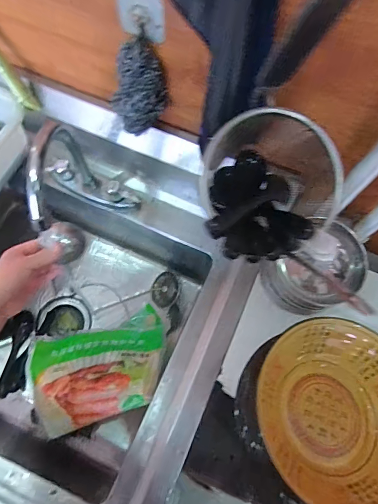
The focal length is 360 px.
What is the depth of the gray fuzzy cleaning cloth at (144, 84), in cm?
49.0
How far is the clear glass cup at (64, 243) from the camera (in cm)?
52.3
